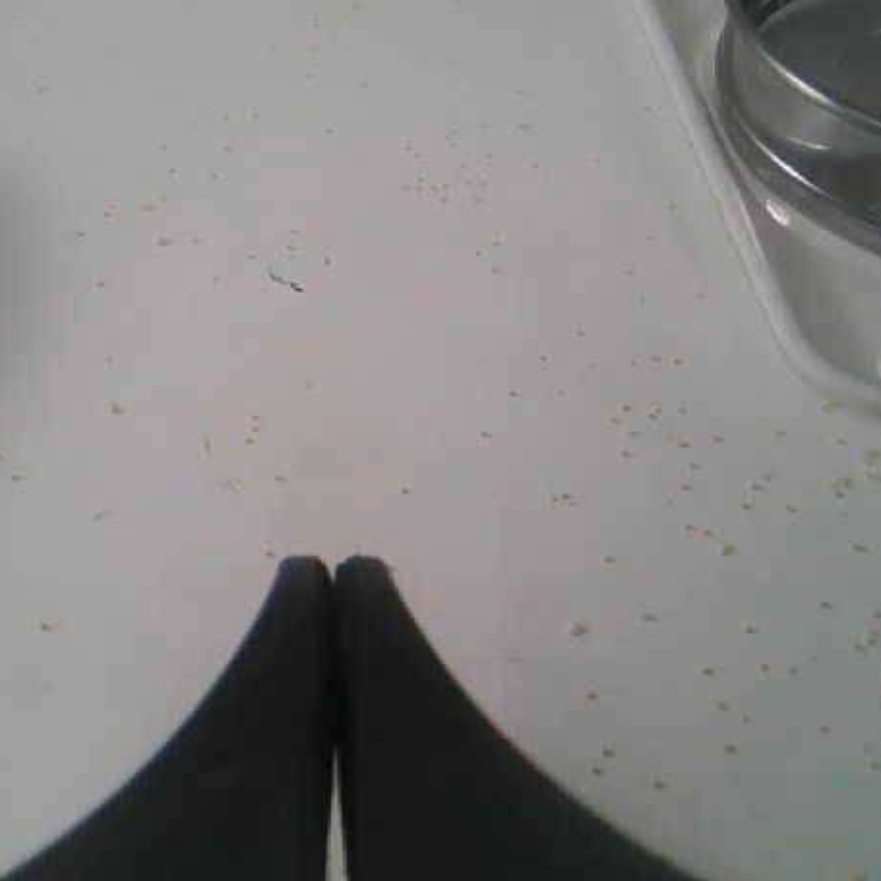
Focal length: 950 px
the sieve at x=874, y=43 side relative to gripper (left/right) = right
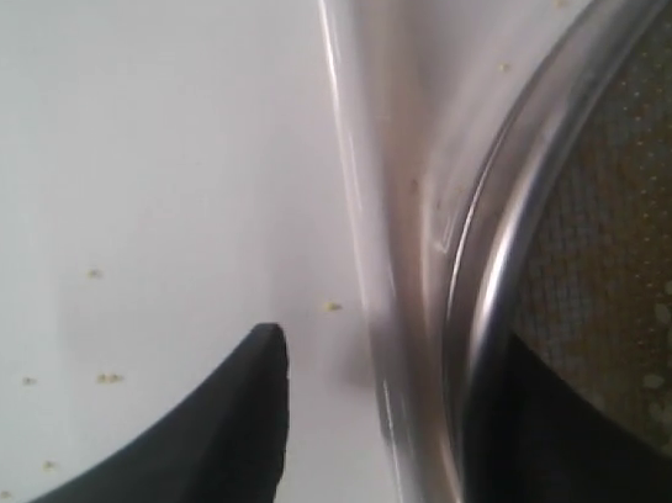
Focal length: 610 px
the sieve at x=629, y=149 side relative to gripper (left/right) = right
